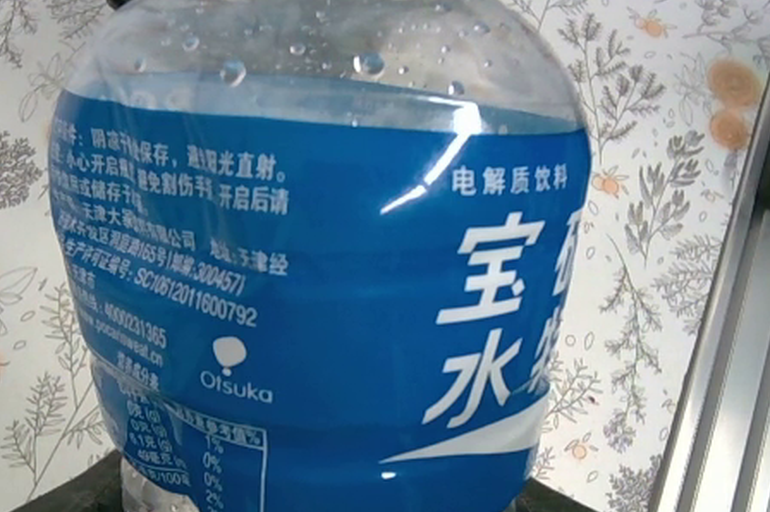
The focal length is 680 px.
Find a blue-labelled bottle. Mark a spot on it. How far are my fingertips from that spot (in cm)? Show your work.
Where the fingertips would meet: pixel (311, 442), depth ≈ 14.9 cm
Blue-labelled bottle: pixel (313, 341), depth ≈ 6.4 cm
Ahead = object depth − fingertip depth = 6.4 − 14.9 = -8.5 cm
Right of the fingertips ≈ -0.1 cm
Down from the fingertips ≈ -2.0 cm
Total distance = √(ahead² + right² + down²) = √((-8.5)² + (-0.1)² + (-2.0)²) = 8.7 cm
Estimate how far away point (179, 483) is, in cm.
8.0
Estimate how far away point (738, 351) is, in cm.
38.8
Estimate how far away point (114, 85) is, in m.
0.066
